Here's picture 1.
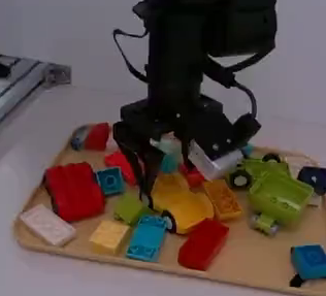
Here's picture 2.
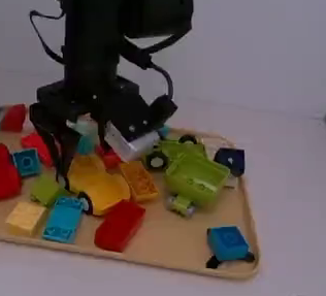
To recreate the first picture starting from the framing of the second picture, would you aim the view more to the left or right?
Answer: Left.
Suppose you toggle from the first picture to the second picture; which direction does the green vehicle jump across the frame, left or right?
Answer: Left.
